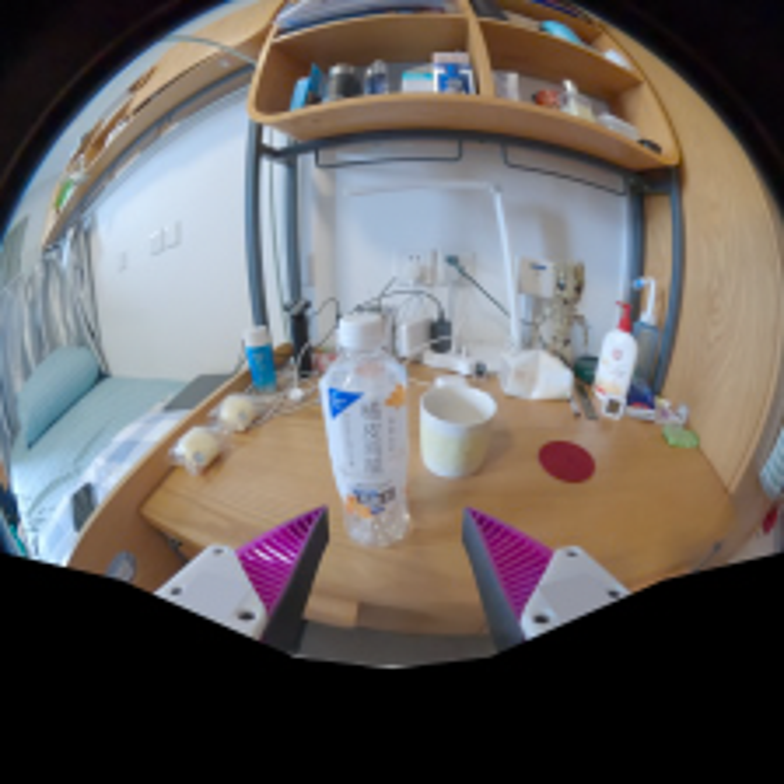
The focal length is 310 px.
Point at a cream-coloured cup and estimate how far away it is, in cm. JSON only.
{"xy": [470, 428], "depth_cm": 30.5}
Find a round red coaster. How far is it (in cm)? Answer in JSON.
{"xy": [565, 460], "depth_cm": 35.5}
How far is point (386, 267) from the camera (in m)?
0.663
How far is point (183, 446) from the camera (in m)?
0.327
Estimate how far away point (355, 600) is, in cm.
21.0
